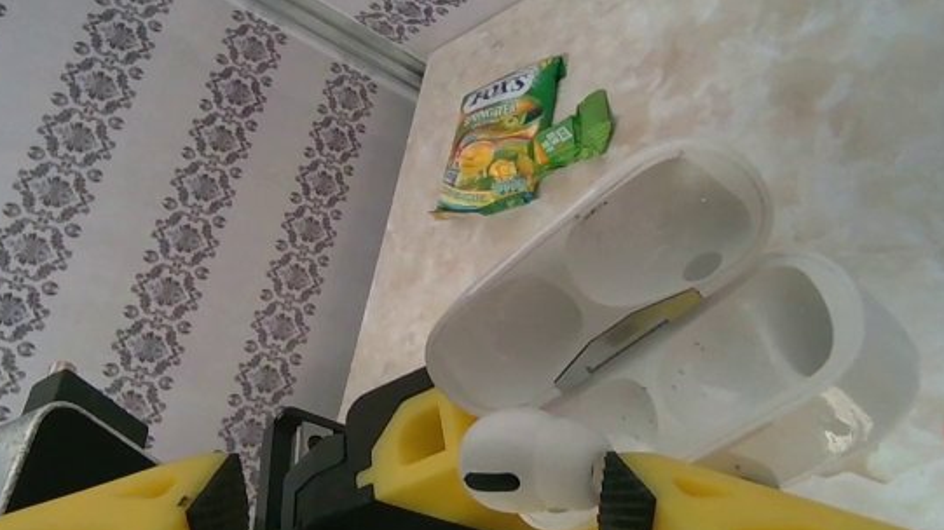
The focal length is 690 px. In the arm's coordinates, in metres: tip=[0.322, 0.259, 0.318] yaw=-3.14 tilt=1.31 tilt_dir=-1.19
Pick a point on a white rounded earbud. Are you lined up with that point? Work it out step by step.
White rounded earbud: at (529, 464)
Spot straight below the gripper: (491, 501)
Offset right in the picture ≈ 0.007 m
Offset up in the picture ≈ 0.004 m
Picture right, in the arm's axes = (cos(yaw), sin(yaw)) = (cos(-3.14), sin(-3.14)) = (-1.000, -0.002)
Picture up, in the arm's axes = (-sin(yaw), cos(yaw)) = (0.002, -1.000)
Move = offset right × picture right + offset up × picture up = 0.007 × (-1.000, -0.002) + 0.004 × (0.002, -1.000) = (-0.007, -0.004) m
New position = tip + move = (0.322, 0.259) + (-0.007, -0.004) = (0.315, 0.255) m
Length of the move = √((-0.007)² + (-0.004)²) = 0.008 m
Lined up (within 0.02 m)? 0.008 < 0.02, so yes
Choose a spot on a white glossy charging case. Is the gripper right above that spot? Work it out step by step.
White glossy charging case: at (770, 325)
Spot straight below the gripper: (491, 501)
Offset right in the picture ≈ 0.040 m
Offset up in the picture ≈ 0.015 m
Picture right, in the arm's axes = (cos(yaw), sin(yaw)) = (cos(-3.14), sin(-3.14)) = (-1.000, -0.002)
Picture up, in the arm's axes = (-sin(yaw), cos(yaw)) = (0.002, -1.000)
Move = offset right × picture right + offset up × picture up = 0.040 × (-1.000, -0.002) + 0.015 × (0.002, -1.000) = (-0.040, -0.015) m
New position = tip + move = (0.322, 0.259) + (-0.040, -0.015) = (0.282, 0.244) m
Length of the move = √((-0.040)² + (-0.015)²) = 0.043 m
Lined up (within 0.02 m)? 0.043 ≥ 0.02, so no
